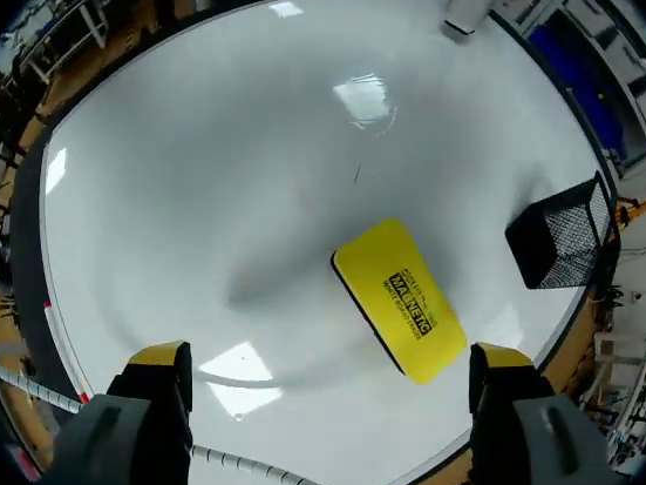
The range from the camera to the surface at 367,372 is 6.3 inches.
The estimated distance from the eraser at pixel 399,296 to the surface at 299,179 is 4.2 inches.
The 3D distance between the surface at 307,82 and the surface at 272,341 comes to 8.6 inches.
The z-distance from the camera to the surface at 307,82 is 7.6 inches.
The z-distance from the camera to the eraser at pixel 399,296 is 5.7 inches.
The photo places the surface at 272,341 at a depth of 6.2 inches.
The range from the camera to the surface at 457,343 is 5.6 inches.
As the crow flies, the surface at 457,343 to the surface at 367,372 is 2.7 inches.
